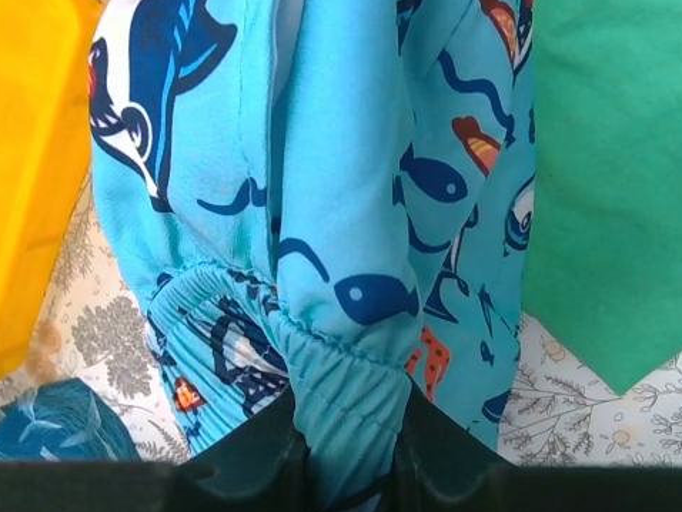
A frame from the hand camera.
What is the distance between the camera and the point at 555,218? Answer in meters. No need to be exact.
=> Roughly 0.29 m.
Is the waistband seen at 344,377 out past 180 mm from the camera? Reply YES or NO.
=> NO
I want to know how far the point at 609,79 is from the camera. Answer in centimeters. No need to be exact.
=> Roughly 26 cm from the viewpoint.
